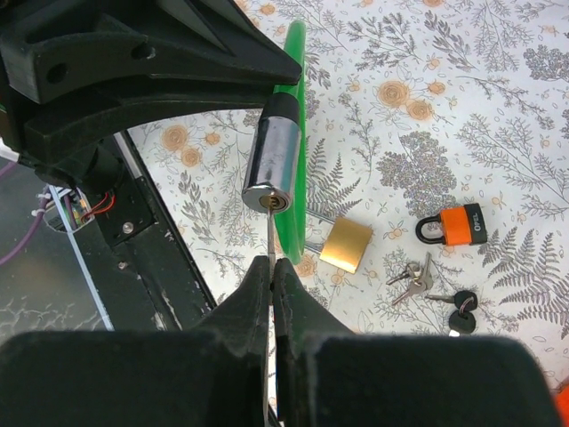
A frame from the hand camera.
Work out how far pixel 249,149 is from the camera's viewpoint. Reply in plain English.
The camera is 517 millimetres from pixel 249,149.
Work out how far pixel 243,229 is from the camera's viewpoint. Reply in plain English.
The camera is 487 millimetres from pixel 243,229.
Work out how far pixel 394,131 is from the camera's viewpoint. Reply in plain English.
The camera is 496 millimetres from pixel 394,131.
Work out how far pixel 56,38 is from the camera's viewpoint. Reply in plain English.
The camera is 117 millimetres from pixel 56,38.
Work out how far pixel 155,198 is from the camera's viewpoint. Reply in plain English.
The camera is 515 millimetres from pixel 155,198.
Work out how far pixel 491,219 is from the camera's viewpoint. Reply in plain English.
The camera is 450 millimetres from pixel 491,219.
Pixel 532,297 closer than 200 millimetres to the lens?
No.
